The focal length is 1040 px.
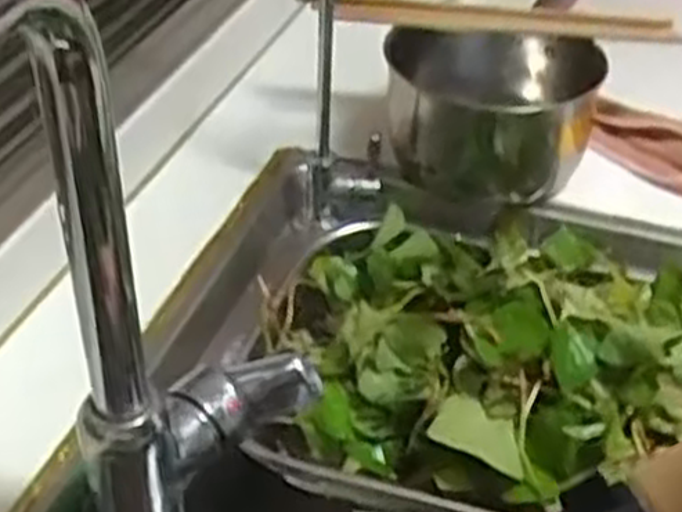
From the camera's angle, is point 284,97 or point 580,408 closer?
point 580,408

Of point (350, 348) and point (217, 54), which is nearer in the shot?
point (350, 348)

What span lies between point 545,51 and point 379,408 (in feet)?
1.106

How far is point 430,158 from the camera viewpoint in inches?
29.83

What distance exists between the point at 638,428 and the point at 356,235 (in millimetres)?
264

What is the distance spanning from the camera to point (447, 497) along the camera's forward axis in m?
0.580

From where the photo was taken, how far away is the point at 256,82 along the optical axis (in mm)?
897

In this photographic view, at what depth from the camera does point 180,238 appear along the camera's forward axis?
0.773m

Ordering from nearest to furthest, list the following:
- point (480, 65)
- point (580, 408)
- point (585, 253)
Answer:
point (580, 408) → point (585, 253) → point (480, 65)

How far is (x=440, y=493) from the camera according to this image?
1.902 feet

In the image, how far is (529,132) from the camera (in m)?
0.731

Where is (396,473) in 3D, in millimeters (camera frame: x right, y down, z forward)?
(33, 131, 623)

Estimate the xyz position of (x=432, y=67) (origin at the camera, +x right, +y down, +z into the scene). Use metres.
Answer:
(0.071, -0.148, 0.813)

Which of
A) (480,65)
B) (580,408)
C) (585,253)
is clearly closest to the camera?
(580,408)

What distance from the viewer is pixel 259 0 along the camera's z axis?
922 millimetres

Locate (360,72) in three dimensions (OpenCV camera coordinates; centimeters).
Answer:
(1.6, -14.7, 84.1)

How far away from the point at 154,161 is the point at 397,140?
0.611 ft

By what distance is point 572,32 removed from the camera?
2.568ft

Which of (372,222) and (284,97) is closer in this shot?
(372,222)

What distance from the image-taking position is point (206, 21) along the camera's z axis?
2.717 ft

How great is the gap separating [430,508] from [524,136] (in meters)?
0.282

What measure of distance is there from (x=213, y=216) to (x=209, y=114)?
10.9cm

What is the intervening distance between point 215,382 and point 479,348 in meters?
0.159
